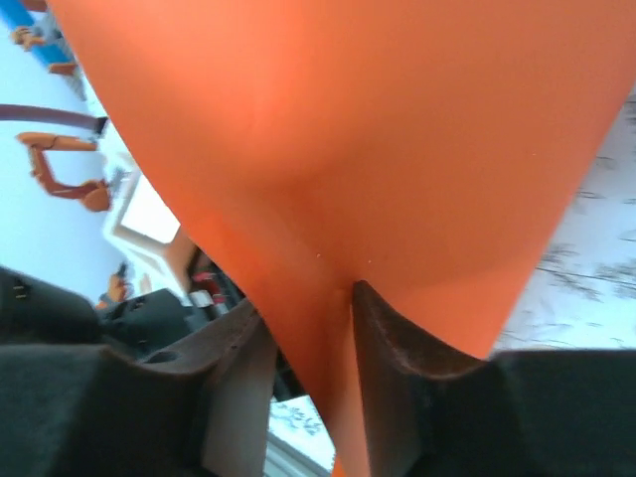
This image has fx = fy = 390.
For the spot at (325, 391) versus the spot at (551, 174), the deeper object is the spot at (551, 174).
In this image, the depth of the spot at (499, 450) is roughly 4 centimeters.
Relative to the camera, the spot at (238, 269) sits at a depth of 12 centimeters.
